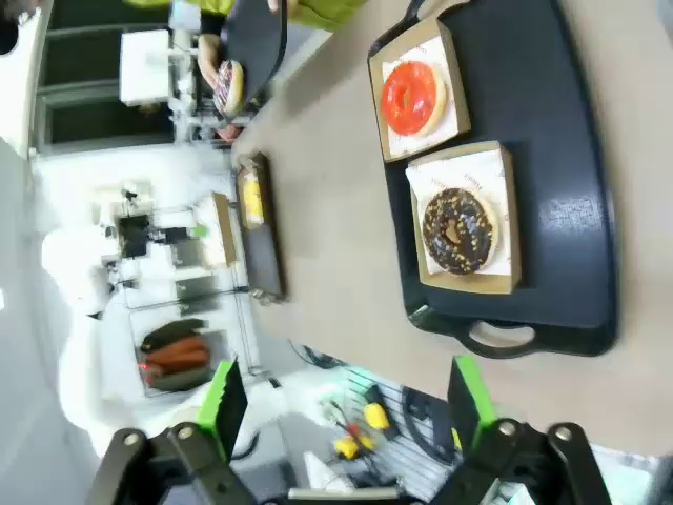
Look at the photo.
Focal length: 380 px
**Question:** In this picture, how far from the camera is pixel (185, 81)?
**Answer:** 102.6 in

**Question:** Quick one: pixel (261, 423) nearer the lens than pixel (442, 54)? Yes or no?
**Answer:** No

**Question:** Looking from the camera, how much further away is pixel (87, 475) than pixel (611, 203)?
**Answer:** 114.9 in

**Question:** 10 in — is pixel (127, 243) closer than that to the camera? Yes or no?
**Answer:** No

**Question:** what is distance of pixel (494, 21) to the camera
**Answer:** 12.6 in

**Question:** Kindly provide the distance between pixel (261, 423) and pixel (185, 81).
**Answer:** 104.4 in

